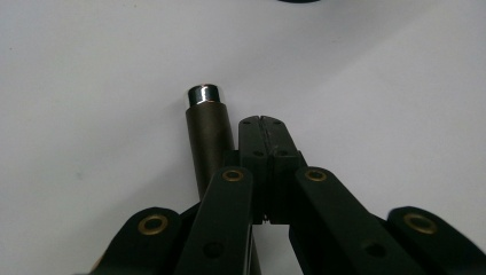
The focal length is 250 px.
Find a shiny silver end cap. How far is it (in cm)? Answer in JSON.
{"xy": [203, 93], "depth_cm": 11.6}
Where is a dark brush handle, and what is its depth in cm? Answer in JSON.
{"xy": [210, 138], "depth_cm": 10.7}
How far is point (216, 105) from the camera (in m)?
0.113
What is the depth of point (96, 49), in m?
0.133
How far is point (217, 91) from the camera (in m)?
0.119
